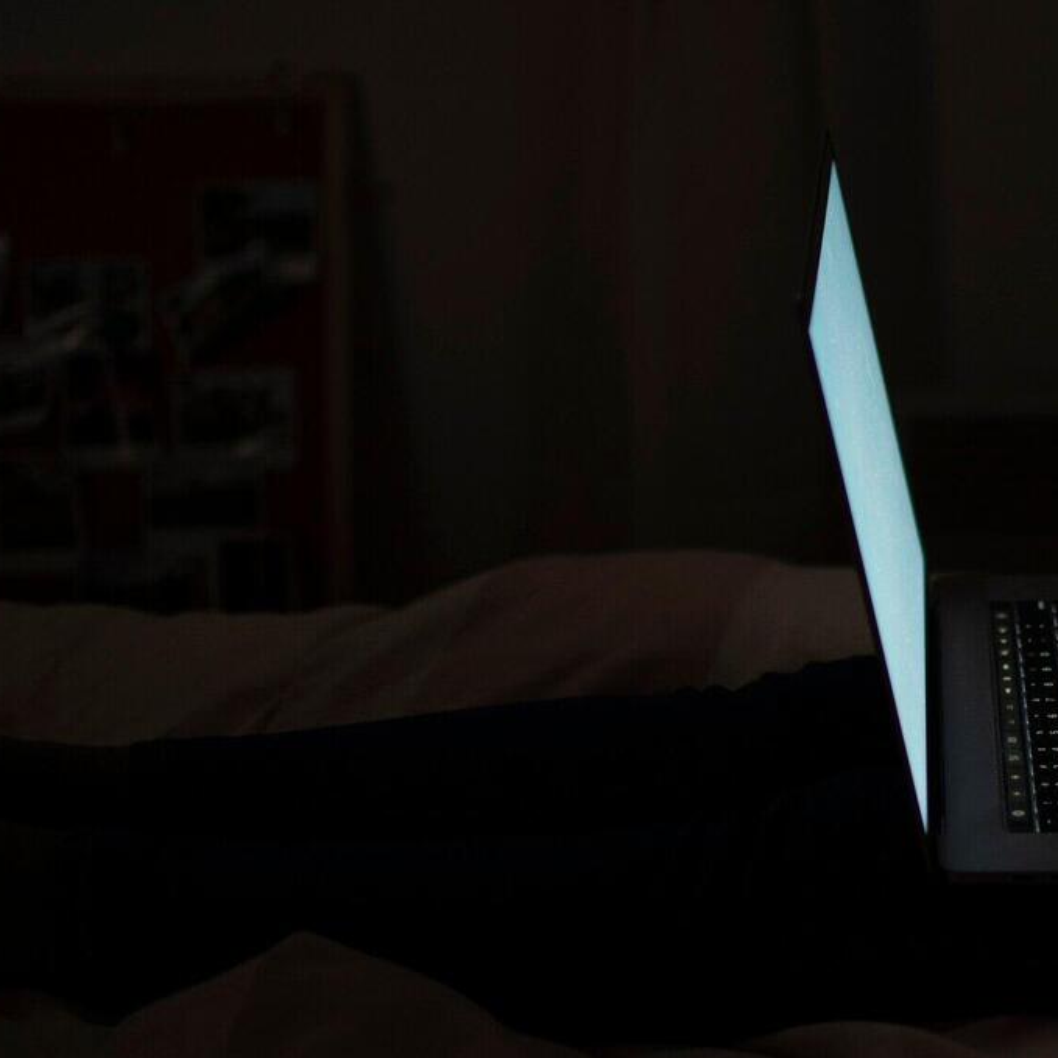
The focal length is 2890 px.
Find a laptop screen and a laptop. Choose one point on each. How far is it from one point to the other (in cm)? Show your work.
Laptop screen: pixel (871, 472), depth ≈ 121.6 cm
Laptop: pixel (1026, 686), depth ≈ 125.0 cm
Gap across the image ≈ 11.2 cm
Depth gap = 125.0 - 121.6 = 3.4 cm
Distance = √(gap across the image² + depth gap²) = √(11.2² + 3.4²) = 11.7 cm
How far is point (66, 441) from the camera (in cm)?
202.4
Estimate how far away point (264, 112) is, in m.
2.02
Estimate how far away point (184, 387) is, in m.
2.03
